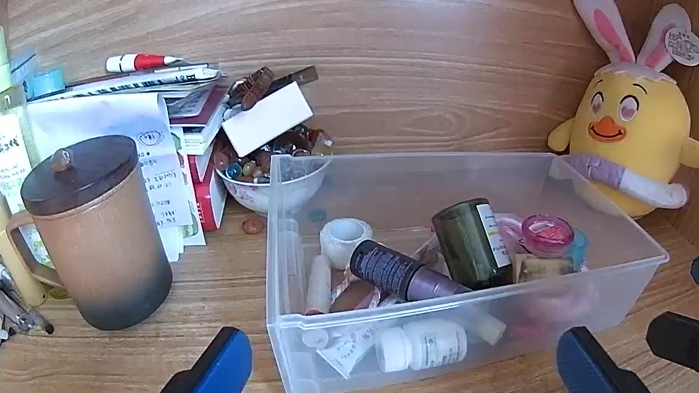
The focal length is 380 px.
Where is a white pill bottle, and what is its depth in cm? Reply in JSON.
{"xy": [430, 341], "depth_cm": 18.9}
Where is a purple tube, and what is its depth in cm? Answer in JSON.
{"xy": [382, 267], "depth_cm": 22.7}
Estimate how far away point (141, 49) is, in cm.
27.2
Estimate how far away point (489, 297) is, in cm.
17.7
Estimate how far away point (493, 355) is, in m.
0.221
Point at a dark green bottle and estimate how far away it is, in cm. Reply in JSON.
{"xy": [467, 234], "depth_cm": 23.3}
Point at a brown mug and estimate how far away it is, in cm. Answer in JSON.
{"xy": [87, 201], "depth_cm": 15.2}
